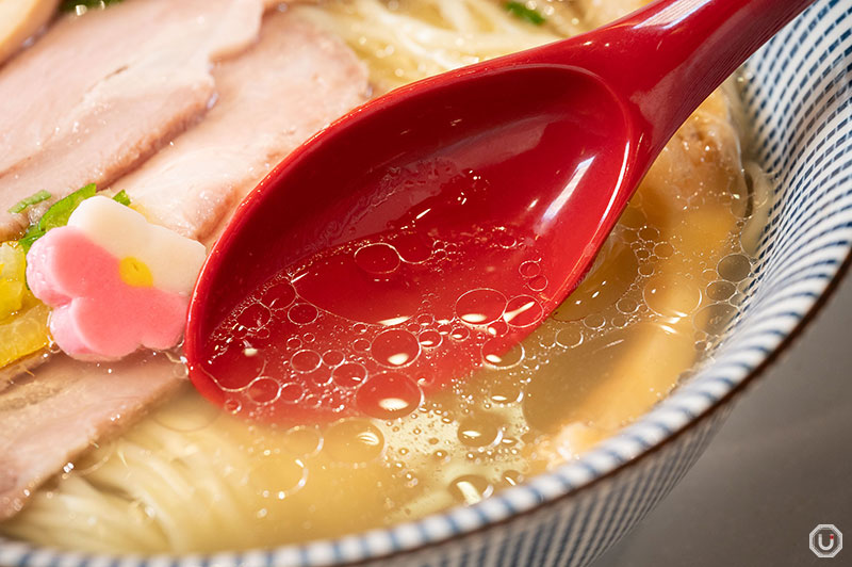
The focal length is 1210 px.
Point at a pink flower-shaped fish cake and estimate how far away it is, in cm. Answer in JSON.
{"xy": [114, 281], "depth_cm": 19.3}
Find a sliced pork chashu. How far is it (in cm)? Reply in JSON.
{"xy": [249, 125], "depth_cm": 23.2}
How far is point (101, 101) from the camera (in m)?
0.234
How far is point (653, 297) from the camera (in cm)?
20.5
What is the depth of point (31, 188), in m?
0.216
